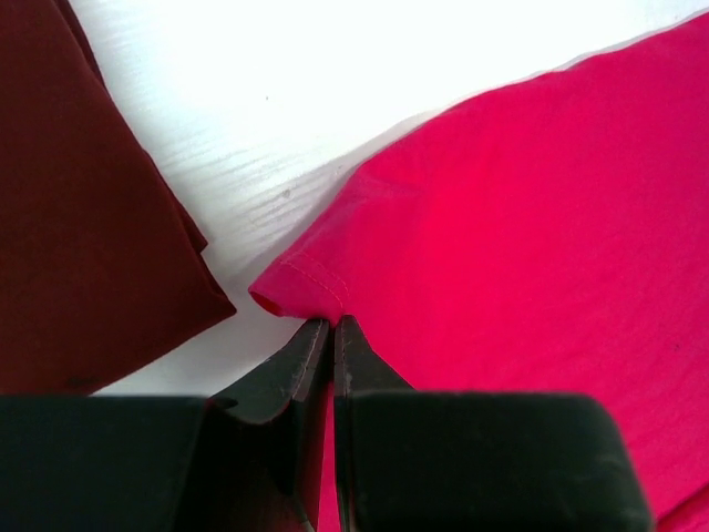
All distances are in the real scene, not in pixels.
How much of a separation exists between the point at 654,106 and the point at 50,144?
0.951 ft

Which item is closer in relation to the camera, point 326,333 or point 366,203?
point 326,333

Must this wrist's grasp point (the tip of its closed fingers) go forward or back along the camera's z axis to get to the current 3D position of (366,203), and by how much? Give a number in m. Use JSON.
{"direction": "forward", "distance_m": 0.035}

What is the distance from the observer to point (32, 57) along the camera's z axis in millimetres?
128

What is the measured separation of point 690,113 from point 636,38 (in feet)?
0.182

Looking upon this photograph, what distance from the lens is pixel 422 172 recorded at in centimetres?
19.9

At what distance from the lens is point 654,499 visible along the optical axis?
263 mm

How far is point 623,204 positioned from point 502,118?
94 millimetres

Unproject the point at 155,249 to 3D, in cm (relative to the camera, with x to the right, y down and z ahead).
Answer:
(-6.6, -0.8, 14.6)

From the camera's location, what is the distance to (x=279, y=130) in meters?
0.180

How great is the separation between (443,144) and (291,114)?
0.234 feet

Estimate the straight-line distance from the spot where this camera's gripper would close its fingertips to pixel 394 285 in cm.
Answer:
5.7

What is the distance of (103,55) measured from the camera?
157 millimetres

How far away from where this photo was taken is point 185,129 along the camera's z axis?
16.9 centimetres

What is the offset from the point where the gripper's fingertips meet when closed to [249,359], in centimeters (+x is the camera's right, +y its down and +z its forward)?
(-3.7, 2.0, 3.6)

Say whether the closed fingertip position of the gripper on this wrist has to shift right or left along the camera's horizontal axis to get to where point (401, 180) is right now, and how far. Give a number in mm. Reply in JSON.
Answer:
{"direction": "right", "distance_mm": 29}

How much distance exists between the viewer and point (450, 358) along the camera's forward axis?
0.709 feet

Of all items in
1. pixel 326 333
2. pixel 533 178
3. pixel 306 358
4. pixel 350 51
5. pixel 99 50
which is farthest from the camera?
pixel 533 178

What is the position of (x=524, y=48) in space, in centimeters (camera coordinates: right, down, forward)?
(8.7, -11.2, 21.3)

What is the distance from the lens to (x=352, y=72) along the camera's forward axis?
7.37 inches

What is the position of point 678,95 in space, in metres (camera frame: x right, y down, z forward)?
(0.187, -0.101, 0.244)

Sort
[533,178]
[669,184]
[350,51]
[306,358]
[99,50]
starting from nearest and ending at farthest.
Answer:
[306,358], [99,50], [350,51], [533,178], [669,184]

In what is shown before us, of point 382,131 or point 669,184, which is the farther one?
point 669,184

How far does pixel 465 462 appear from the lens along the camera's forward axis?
3.1 cm

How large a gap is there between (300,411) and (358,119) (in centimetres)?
15.2

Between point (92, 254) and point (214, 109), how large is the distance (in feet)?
0.241

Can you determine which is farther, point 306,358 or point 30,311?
point 30,311
